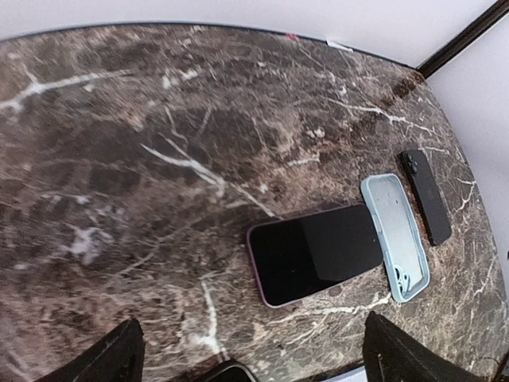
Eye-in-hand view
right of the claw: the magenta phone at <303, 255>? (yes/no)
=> yes
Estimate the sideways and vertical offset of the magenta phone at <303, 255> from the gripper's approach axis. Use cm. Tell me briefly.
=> Shift 4 centimeters right and 6 centimeters down.
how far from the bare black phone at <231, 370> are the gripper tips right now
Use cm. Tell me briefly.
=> About 11 centimeters straight-line.
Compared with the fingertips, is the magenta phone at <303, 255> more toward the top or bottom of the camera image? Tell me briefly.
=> The magenta phone at <303, 255> is nearer the top of the camera image than the fingertips.
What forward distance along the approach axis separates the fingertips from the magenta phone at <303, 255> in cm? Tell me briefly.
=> Something like 13 centimeters.
